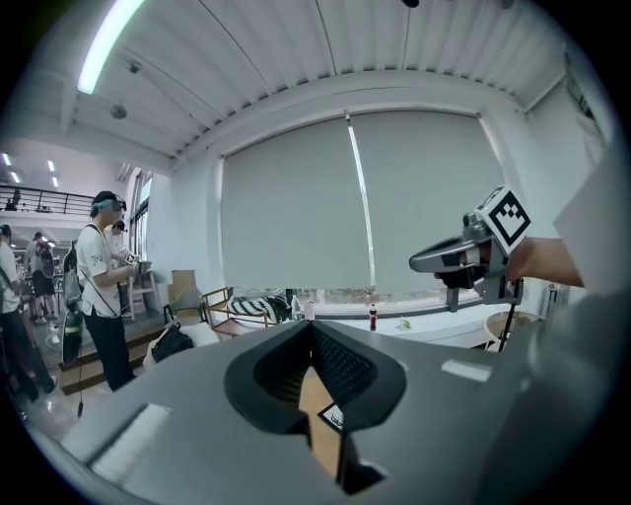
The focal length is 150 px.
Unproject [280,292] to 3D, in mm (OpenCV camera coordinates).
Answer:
(-359, 473, 1600)

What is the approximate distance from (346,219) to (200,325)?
5.925ft

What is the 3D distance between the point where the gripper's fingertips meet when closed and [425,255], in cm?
18.9

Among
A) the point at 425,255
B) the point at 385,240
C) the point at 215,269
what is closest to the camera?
the point at 425,255

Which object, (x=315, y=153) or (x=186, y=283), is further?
(x=186, y=283)

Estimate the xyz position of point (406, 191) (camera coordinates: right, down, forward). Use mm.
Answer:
(866, -538, 1188)

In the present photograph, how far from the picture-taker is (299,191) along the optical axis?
4.820 ft

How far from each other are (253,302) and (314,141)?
66.91 inches

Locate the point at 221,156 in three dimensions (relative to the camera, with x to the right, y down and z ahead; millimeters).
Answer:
(-1331, -1370, 1756)

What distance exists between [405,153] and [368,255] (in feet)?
3.582

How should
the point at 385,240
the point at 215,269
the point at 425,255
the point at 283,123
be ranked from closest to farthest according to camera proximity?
the point at 425,255 → the point at 385,240 → the point at 283,123 → the point at 215,269

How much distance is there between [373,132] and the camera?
4.076ft

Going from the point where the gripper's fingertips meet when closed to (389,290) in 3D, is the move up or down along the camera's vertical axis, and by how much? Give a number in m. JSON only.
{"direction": "down", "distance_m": 0.316}

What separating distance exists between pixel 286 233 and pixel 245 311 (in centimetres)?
83.9

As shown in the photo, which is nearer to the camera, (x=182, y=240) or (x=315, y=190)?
(x=315, y=190)

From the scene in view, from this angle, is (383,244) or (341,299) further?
(341,299)

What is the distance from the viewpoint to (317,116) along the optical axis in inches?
52.42

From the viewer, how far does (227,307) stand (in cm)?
117.8

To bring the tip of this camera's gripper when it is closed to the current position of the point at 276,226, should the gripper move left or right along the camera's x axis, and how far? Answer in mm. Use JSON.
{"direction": "left", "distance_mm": 393}

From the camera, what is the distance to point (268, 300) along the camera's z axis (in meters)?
1.168

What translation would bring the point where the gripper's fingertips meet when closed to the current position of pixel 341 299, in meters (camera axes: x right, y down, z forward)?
(0.303, 0.479, 1.432)

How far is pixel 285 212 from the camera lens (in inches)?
59.64

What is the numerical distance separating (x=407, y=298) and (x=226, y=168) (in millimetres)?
2784

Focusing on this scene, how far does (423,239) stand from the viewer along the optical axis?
115.6 cm

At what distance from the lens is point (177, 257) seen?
5.935 ft

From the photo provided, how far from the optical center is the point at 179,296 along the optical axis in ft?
4.990

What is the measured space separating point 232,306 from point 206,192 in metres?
1.483
